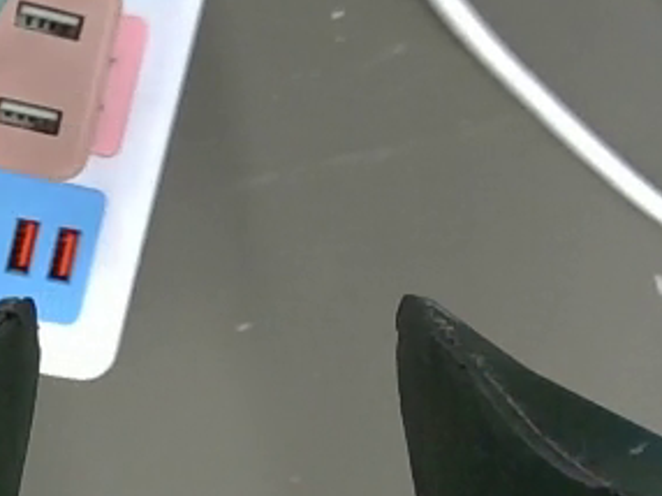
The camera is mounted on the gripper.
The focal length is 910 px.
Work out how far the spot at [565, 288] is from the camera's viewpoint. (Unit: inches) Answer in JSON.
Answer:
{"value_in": 11.8}
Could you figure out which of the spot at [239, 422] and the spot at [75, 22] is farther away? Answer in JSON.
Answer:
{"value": "spot at [239, 422]"}
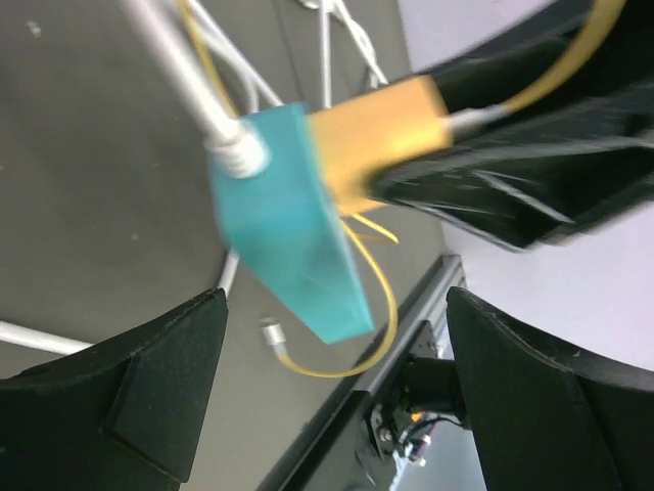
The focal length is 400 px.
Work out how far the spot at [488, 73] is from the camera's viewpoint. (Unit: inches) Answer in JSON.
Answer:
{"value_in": 5.6}
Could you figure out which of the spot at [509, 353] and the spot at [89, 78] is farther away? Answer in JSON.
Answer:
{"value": "spot at [89, 78]"}
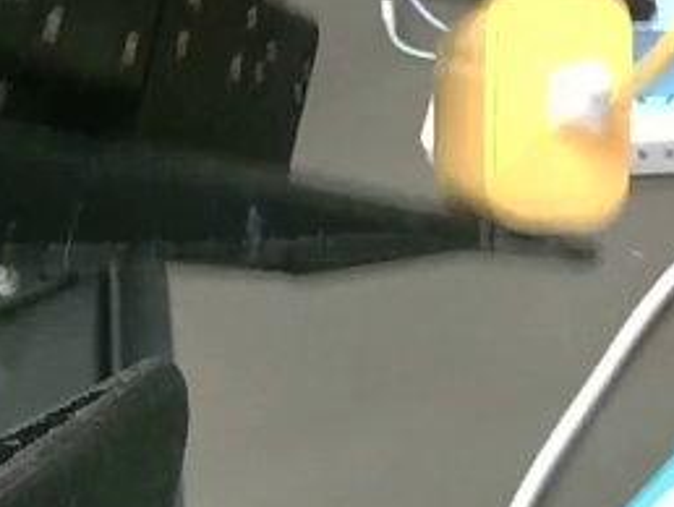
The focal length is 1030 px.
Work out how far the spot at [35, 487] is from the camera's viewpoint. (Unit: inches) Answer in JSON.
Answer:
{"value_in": 4.2}
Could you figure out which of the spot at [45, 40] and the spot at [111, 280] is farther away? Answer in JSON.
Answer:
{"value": "spot at [111, 280]"}
